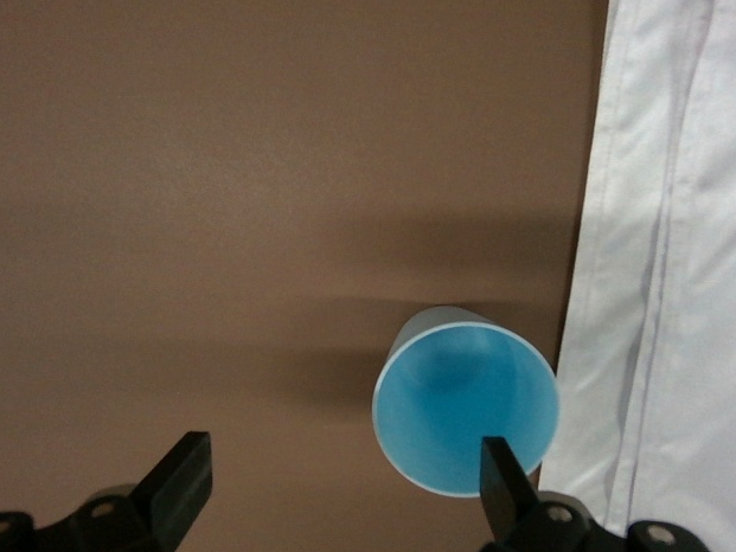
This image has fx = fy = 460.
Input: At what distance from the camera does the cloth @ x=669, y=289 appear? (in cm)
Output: About 25.2 centimetres
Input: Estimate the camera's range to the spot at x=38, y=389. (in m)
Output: About 0.281 metres
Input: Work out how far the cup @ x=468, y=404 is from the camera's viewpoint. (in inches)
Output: About 10.0 inches
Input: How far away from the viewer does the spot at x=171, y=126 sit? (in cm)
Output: About 25.7 centimetres
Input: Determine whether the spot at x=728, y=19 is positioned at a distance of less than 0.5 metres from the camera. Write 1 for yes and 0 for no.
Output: 1
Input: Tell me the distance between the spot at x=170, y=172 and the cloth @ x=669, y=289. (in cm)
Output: About 28.8 centimetres
